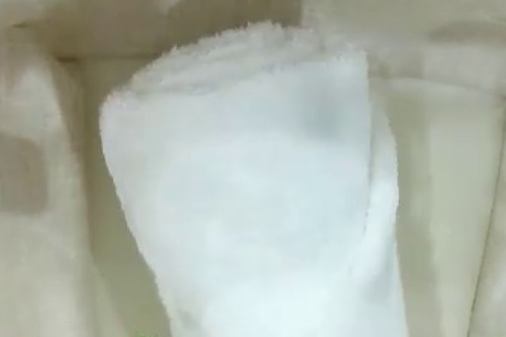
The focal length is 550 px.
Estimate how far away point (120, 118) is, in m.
0.129
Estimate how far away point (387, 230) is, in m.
0.154
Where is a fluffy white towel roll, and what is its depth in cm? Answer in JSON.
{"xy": [278, 299], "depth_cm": 14.2}
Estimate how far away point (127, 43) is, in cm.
16.5
